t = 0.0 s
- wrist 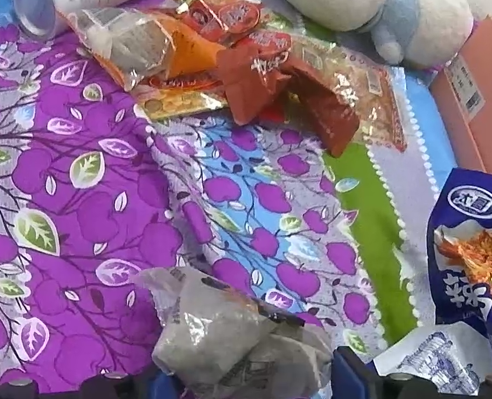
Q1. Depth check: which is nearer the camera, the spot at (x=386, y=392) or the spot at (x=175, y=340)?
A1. spot at (x=386, y=392)

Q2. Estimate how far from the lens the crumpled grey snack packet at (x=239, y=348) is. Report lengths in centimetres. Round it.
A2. 13

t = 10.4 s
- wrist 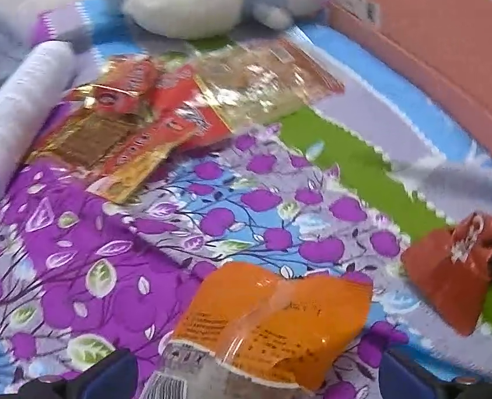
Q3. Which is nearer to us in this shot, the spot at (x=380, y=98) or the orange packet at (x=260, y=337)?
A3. orange packet at (x=260, y=337)

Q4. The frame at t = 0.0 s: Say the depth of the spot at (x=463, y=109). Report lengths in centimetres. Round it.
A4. 39

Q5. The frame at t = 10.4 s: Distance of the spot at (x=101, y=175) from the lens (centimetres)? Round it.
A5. 31

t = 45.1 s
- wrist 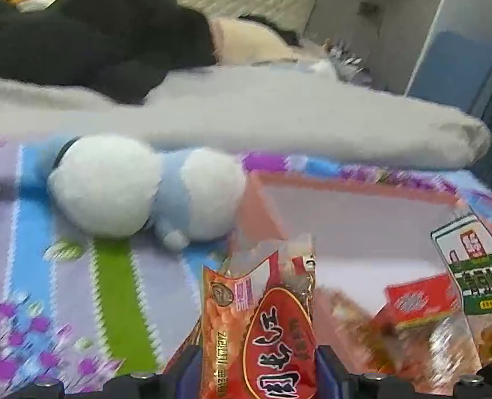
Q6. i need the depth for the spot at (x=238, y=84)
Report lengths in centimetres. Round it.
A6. 95

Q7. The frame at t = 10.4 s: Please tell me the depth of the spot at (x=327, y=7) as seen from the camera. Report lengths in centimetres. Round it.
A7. 47

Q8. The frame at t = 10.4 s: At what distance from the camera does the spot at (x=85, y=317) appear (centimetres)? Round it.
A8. 23

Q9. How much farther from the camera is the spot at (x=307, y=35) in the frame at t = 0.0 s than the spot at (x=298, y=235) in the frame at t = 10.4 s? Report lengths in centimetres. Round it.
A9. 16

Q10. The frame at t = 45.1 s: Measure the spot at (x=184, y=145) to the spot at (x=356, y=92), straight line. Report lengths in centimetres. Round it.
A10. 63

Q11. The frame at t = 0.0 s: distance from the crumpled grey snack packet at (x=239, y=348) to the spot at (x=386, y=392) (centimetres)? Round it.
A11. 5

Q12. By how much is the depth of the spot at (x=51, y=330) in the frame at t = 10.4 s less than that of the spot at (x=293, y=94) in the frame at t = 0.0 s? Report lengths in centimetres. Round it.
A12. 9

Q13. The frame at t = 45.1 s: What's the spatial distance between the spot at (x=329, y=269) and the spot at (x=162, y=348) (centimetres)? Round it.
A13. 26

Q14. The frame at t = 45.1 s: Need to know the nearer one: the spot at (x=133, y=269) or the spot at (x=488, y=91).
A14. spot at (x=133, y=269)

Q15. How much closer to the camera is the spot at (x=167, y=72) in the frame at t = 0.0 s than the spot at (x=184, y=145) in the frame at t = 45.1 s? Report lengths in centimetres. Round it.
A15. 36

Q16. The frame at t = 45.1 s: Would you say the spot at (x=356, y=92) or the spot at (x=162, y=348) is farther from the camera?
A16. spot at (x=356, y=92)

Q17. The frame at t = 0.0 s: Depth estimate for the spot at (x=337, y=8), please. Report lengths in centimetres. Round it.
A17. 40

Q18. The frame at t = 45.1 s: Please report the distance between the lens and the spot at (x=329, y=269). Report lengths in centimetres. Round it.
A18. 55

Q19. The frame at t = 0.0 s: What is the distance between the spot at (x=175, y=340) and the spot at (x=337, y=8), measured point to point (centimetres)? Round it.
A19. 38

